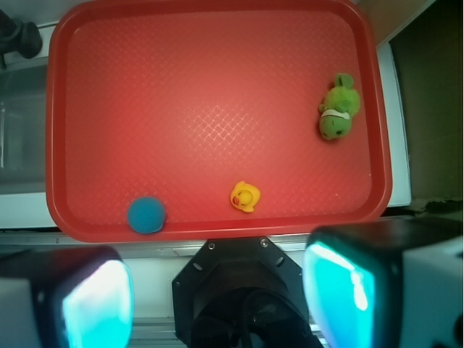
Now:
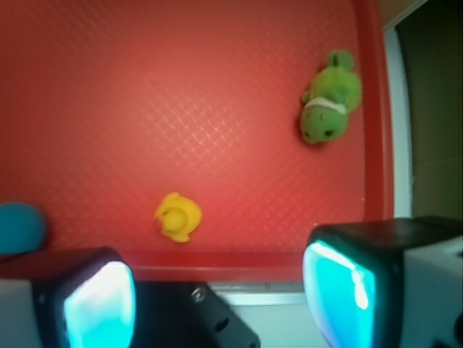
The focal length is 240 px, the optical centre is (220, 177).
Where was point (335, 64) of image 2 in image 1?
[340, 83]
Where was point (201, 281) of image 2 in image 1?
[264, 235]
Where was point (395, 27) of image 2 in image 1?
[388, 42]
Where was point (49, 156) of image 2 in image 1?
[158, 166]
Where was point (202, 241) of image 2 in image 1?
[261, 211]
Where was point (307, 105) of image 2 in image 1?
[323, 115]
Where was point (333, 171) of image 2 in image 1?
[346, 157]
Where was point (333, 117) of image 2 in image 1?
[341, 122]
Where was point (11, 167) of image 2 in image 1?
[134, 175]
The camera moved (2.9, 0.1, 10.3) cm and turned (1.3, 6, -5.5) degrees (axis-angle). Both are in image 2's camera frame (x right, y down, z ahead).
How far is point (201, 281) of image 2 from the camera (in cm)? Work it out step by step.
In image 1: (264, 235)
Lens distortion: small
Without the rotation = (264, 235) rotated by (-1.3, -6, 5.5) degrees = (233, 243)
Shift in y = 243 − 281 = -38 px
Pixels from centre = 243 − 177 = 66 px
Depth = (focal length × move down − pixels from centre × move ahead) / shift = (240 × 0.1 − 66 × 10.3) / (-38) = (24 − 679.8) / (-38) = -655.8 / (-38) = 17.3 cm
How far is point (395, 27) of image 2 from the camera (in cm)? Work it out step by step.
In image 1: (388, 42)
Lens distortion: too large to triangulate
Depth ≈ 23.9 cm
